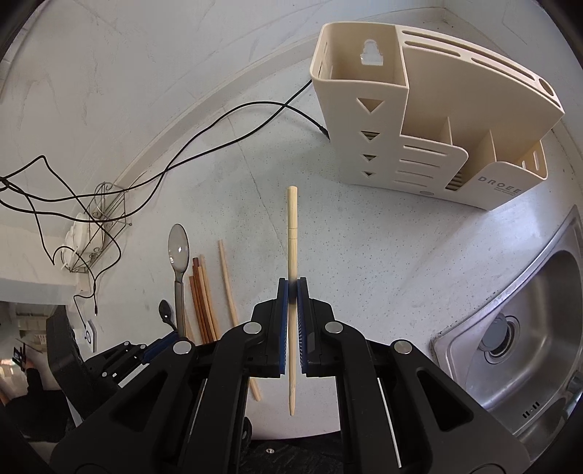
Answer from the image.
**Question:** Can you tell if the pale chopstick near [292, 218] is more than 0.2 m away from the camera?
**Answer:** No.

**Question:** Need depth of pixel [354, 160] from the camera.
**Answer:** The depth is 0.196 m.

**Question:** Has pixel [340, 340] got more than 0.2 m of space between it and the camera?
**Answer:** No.

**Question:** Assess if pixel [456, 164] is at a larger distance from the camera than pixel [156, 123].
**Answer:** No.

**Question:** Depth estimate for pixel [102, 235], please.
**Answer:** It's roughly 0.398 m from the lens.

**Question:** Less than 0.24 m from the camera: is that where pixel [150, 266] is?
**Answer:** No.

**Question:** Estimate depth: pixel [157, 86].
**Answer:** Roughly 0.261 m.

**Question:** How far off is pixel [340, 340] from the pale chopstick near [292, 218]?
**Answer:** Looks like 0.068 m.

